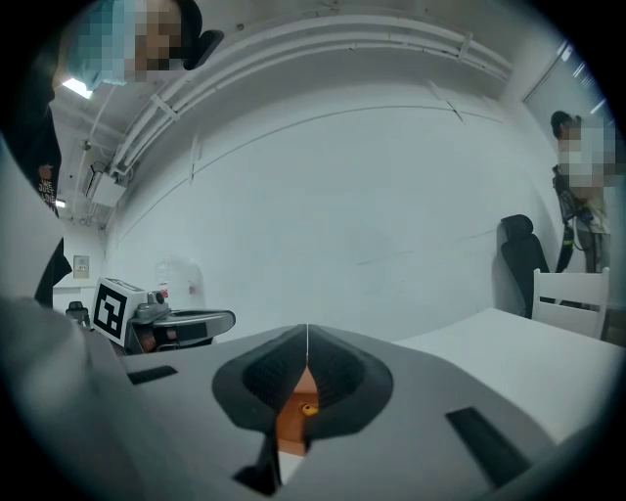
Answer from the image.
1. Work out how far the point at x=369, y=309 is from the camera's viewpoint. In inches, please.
27.7
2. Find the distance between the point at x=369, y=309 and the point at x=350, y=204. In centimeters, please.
56.8
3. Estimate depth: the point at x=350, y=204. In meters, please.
0.771
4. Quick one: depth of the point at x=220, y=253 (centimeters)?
91.1
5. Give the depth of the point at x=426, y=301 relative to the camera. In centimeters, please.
64.3
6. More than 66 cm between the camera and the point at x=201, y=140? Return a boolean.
True
